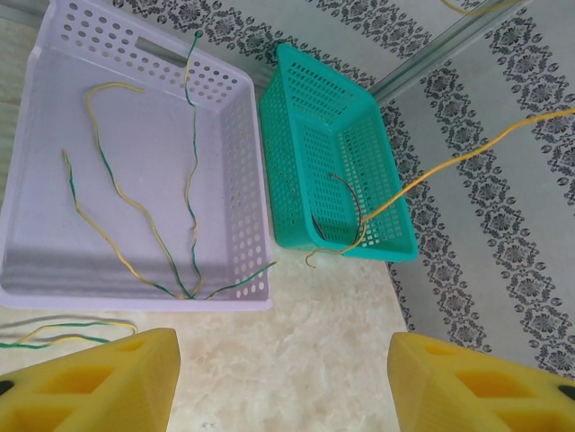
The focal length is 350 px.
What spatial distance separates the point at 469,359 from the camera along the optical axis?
74mm

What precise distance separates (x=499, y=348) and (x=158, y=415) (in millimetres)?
715

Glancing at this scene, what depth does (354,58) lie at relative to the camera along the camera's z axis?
68.7 cm

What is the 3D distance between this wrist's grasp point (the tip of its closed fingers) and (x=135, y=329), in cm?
32.4

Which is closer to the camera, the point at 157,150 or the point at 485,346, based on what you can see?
the point at 157,150

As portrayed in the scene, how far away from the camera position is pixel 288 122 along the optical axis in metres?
0.50

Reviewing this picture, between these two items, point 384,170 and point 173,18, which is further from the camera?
point 384,170

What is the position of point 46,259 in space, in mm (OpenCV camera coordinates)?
(-227, 39, 338)

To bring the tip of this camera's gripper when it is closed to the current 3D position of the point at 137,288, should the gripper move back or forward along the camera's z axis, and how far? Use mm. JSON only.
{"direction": "forward", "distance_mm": 290}

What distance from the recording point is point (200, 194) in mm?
481

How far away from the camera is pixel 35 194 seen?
35.2 cm

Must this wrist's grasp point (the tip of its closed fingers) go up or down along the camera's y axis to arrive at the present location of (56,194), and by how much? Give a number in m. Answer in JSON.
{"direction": "up", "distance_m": 0.059}

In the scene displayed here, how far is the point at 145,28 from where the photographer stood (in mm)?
421

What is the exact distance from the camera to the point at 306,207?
0.45 meters

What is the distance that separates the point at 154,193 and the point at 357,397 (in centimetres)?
41.5

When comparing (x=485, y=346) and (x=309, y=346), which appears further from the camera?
(x=485, y=346)

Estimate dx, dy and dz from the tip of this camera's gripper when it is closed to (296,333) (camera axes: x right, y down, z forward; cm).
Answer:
(2.0, 12.8, 40.8)

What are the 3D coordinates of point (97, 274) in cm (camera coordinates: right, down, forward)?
(-19.0, 5.8, 36.2)

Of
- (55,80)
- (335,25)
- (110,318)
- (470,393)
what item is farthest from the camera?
(335,25)

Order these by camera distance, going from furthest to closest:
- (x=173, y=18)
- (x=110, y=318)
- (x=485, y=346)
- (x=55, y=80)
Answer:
(x=485, y=346) > (x=173, y=18) > (x=55, y=80) > (x=110, y=318)

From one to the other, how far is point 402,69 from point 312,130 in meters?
0.24

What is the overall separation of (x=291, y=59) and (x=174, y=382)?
1.904ft

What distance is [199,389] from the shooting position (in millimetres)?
388

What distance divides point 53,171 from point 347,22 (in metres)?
0.50

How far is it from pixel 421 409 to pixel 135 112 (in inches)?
18.96

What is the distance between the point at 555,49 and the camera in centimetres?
57.0

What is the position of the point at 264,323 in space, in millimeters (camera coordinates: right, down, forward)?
(-23, 140, 474)
